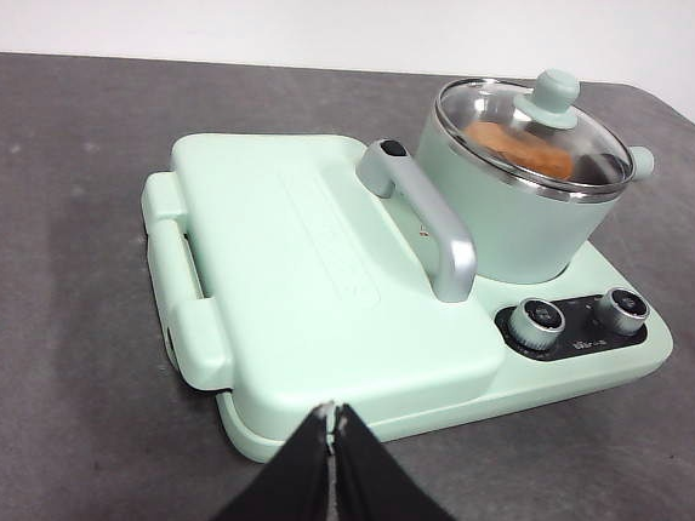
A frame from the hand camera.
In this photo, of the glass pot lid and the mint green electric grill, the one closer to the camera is the mint green electric grill.
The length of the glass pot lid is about 15.3 cm.
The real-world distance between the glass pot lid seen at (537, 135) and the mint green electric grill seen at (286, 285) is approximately 22.8 cm.
